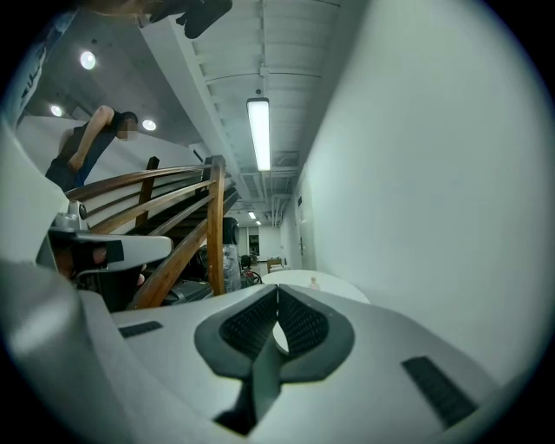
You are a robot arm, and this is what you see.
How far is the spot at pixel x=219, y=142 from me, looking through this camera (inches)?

About 48.8in

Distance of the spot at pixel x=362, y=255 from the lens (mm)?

About 614mm

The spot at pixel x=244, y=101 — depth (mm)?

About 951mm

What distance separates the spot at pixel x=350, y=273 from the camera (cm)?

About 72.3cm

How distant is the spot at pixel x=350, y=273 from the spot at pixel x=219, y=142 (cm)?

About 169.2cm

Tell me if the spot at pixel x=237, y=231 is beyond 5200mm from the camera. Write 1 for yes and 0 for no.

0

